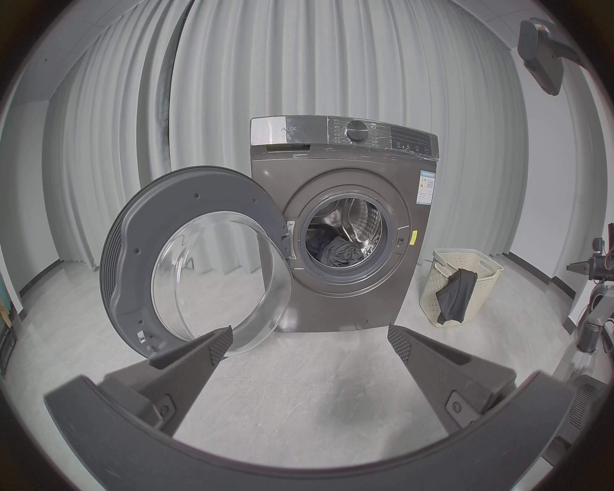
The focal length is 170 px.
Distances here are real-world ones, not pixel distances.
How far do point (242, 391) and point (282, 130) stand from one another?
2.821ft

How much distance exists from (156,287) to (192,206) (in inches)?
5.77

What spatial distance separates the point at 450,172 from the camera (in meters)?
0.975

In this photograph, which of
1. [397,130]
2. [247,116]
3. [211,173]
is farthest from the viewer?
[247,116]

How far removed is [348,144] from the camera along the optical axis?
404 mm

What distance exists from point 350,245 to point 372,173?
13.49 inches

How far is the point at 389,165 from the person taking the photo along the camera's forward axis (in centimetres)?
43.3

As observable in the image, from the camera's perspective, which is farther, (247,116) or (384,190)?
(247,116)

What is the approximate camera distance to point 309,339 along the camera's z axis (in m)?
0.690

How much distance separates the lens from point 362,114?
80.9 centimetres

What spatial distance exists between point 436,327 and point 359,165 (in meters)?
0.885

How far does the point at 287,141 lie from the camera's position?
15.73 inches

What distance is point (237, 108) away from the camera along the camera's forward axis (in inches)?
29.89

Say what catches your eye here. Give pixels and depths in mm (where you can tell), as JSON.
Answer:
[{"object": "open door", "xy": [192, 256]}, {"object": "drum", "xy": [345, 237], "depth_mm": 828}]

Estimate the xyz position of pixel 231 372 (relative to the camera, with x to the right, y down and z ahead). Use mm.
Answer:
(-296, 504, 517)

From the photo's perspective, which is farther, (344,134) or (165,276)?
(344,134)

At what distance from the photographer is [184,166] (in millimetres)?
860

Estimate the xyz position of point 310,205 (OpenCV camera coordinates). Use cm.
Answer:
(1.4, -12.0, 49.4)
